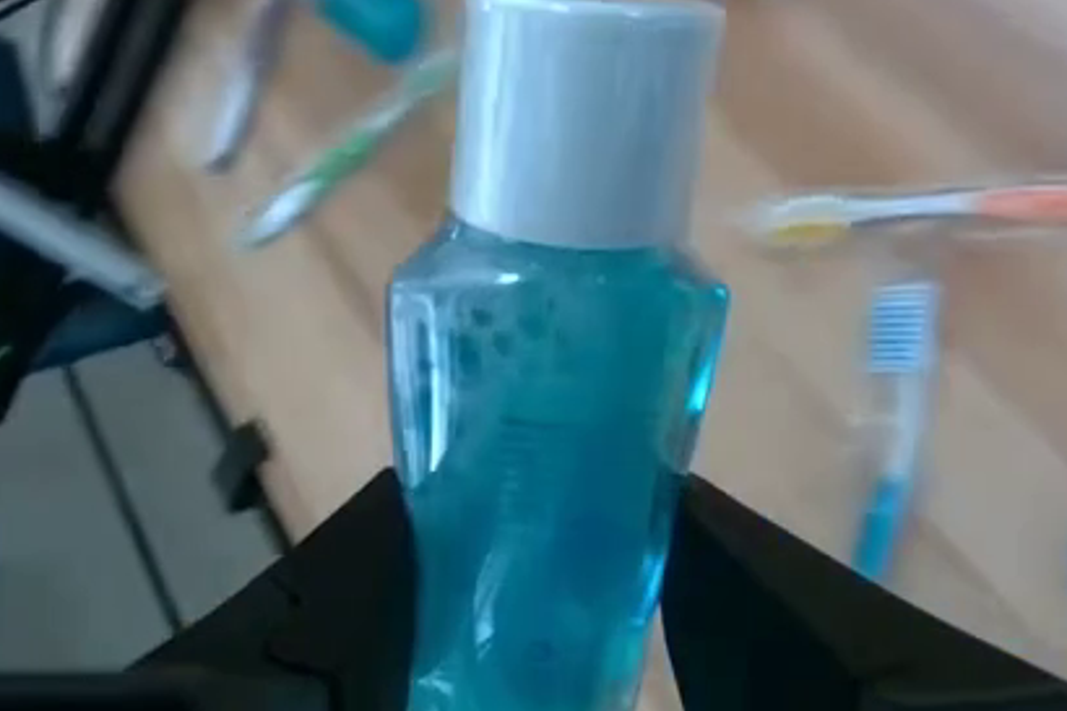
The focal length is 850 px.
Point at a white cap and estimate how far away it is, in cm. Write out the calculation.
Position in the image: (584, 110)
Edge pixels: (456, 107), (702, 129)
Apparent span = sqrt((702 - 456)**2 + (129 - 107)**2) = 247 px
Real span ~ 2.3 cm
Depth = focal length * real span / apparent span = 850 * 2.3 / 247 = 7.9 cm
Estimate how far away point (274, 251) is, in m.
0.49
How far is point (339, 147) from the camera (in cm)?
44.9
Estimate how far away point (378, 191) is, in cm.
43.8
